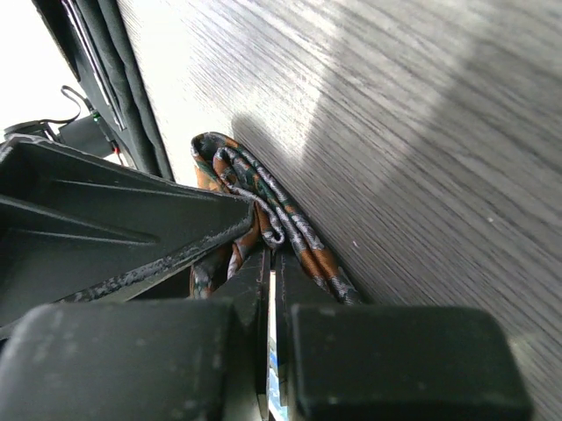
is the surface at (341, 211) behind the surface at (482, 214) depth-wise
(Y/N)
Y
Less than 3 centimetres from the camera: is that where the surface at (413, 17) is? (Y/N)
N
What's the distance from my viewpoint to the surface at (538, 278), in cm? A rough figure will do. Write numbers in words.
Six centimetres
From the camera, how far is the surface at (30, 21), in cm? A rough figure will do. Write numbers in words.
Fifty-nine centimetres
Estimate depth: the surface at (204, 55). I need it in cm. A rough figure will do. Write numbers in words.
Thirteen centimetres
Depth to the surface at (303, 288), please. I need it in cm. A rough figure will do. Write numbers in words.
Nine centimetres
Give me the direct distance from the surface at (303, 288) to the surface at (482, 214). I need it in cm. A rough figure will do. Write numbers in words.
Five centimetres
